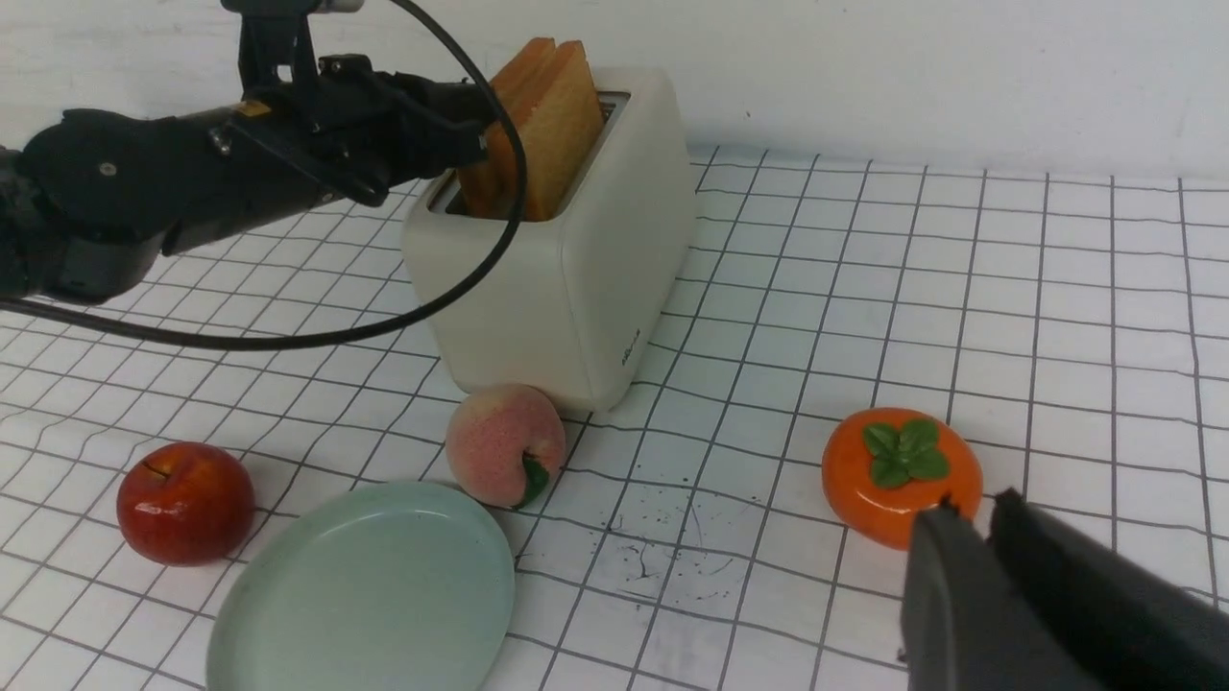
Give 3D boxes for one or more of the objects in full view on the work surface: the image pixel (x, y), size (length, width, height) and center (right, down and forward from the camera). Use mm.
pink peach: [504, 444], [73, 53, 68], [-66, 72, 563] mm
red apple: [183, 504], [66, 65, 69], [-273, 113, 579] mm

